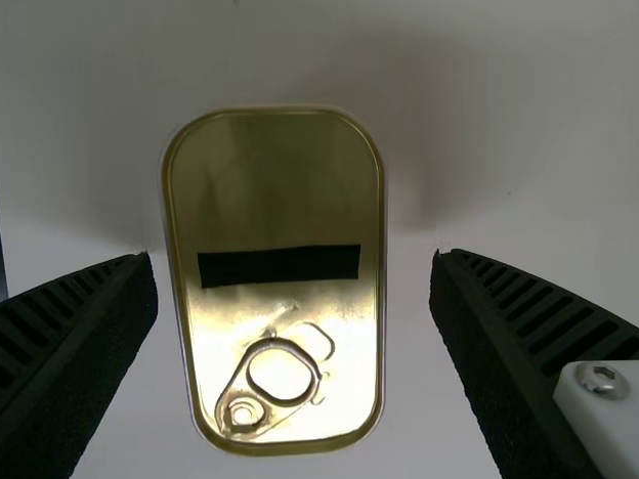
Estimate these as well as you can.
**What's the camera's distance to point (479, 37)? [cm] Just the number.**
13.9

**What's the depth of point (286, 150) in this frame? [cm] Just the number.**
10.0

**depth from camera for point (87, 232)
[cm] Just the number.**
14.6

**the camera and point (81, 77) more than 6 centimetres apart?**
Yes

